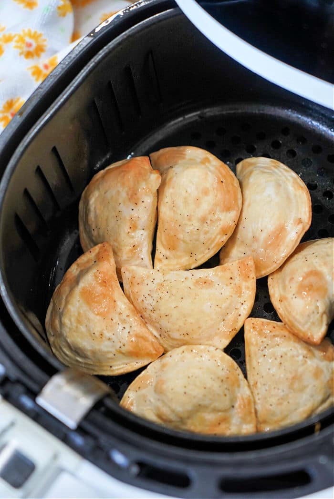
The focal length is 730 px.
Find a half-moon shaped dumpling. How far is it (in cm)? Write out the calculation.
Location: (193, 393)
Opposite edges: (131, 383), (252, 402)
Span in pixels = √((252 - 131)² + (402 - 383)²) = 122 px
Actual span ≈ 7.8 cm
Depth = focal length × actual span / span in pixels = 730 × 7.8 / 122 = 46.7 cm
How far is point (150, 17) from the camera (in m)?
0.509
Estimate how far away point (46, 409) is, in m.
0.402
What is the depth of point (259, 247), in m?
0.503
